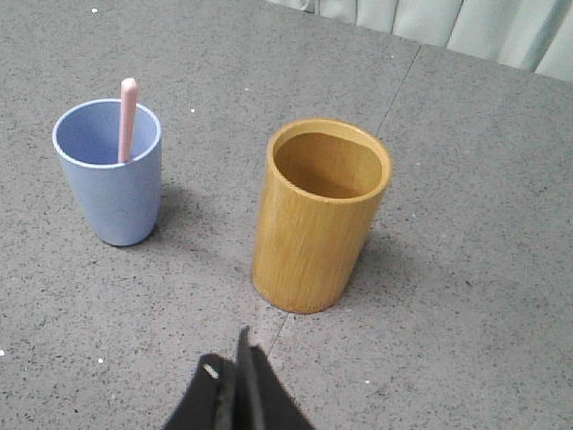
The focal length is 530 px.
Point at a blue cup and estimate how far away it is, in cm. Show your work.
Position in the image: (117, 195)
Edge pixels: (107, 99), (107, 242)
Size in the image = 242 - 99 = 143 px
True size ≈ 11.6 cm
Distance = focal length × true size / size in the image = 530 × 11.6 / 143 = 43.0 cm
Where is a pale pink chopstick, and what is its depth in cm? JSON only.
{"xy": [130, 86], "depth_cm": 27.4}
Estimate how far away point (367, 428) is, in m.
0.368
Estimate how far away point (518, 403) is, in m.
0.384
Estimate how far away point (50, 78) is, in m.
0.611
